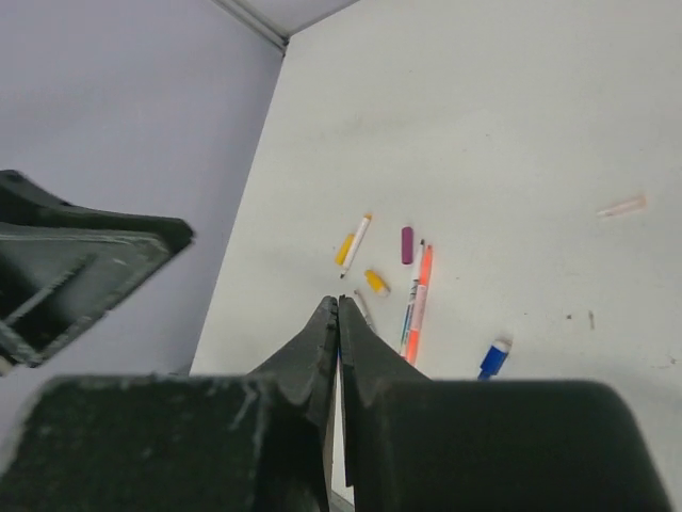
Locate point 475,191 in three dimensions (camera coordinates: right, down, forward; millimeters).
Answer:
(138, -70, 430)

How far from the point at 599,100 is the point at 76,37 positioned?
0.73 metres

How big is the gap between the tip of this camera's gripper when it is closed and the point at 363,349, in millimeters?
54

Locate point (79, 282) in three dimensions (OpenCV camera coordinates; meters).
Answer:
(-0.126, 0.011, 0.197)

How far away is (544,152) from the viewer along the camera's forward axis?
0.39 metres

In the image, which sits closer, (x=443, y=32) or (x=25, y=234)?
(x=25, y=234)

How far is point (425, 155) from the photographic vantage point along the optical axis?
491mm

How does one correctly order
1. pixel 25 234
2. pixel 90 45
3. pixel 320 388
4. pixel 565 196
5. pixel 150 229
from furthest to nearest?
pixel 90 45 > pixel 565 196 > pixel 150 229 > pixel 25 234 > pixel 320 388

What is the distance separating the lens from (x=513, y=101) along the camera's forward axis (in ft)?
1.41

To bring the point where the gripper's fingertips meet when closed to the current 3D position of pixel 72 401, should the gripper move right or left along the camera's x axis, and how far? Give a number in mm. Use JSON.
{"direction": "left", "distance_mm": 21}

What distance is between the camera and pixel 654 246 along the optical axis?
1.011 feet

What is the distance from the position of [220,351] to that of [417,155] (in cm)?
44.5

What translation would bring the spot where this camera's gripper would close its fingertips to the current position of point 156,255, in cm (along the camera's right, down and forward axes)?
(-8.7, -1.9, 4.7)

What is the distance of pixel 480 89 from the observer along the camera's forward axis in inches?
18.28

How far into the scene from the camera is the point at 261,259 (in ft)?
2.21

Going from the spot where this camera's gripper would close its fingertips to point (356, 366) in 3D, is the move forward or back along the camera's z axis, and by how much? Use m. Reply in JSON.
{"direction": "back", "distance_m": 0.064}

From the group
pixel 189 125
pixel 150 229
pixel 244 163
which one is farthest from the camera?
pixel 244 163

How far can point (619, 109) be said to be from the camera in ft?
1.16

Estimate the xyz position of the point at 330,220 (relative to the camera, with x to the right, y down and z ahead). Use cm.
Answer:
(-1.6, -5.4, 58.0)

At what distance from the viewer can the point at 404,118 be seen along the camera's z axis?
1.752 ft

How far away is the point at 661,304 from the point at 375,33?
0.54m

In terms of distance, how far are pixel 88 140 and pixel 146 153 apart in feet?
0.30

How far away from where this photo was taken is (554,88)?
1.314 feet

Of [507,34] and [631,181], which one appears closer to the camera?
[631,181]

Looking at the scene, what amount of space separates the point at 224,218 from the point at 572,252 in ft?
2.18

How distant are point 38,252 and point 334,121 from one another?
0.51 metres

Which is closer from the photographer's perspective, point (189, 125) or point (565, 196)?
point (565, 196)
